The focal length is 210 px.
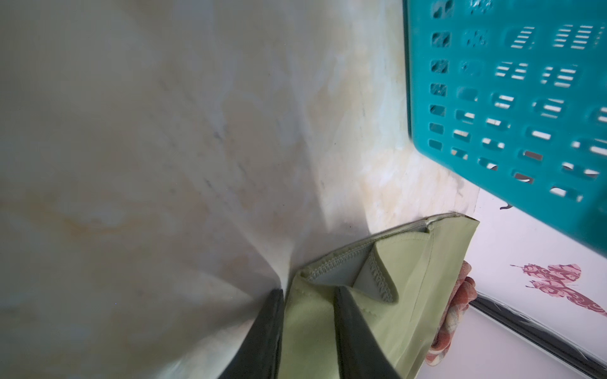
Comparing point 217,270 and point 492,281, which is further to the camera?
point 492,281

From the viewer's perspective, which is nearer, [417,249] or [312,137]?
[312,137]

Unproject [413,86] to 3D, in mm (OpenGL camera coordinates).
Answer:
(59, 49, -115)

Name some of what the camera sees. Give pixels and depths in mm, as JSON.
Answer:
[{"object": "turquoise plastic basket", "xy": [509, 99], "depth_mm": 87}]

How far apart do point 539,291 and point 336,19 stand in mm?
945

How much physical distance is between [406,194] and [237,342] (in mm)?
144

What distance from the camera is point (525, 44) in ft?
0.232

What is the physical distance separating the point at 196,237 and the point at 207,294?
0.021m

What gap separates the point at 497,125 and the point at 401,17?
0.064 metres

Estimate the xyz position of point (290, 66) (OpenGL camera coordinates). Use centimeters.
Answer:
(-0.5, 3.5, -6.8)

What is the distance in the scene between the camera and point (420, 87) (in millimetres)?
112

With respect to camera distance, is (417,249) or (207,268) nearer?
(207,268)

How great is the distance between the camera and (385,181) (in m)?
0.135

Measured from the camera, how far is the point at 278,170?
0.076 metres

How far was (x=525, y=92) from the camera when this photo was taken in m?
0.077

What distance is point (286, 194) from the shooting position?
82 mm

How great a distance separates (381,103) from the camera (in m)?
0.108

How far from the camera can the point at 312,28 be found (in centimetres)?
6.9
